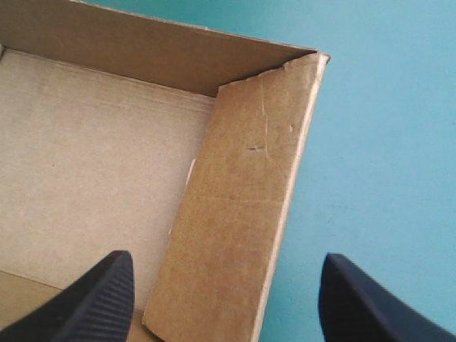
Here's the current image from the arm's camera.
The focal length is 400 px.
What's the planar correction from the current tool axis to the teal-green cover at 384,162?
Move the gripper 125 millimetres right and 29 millimetres down.

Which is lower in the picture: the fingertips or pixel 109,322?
In the picture, pixel 109,322 appears lower than the fingertips.

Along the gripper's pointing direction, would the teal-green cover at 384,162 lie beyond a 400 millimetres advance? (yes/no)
no

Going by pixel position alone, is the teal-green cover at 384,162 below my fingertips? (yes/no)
No.

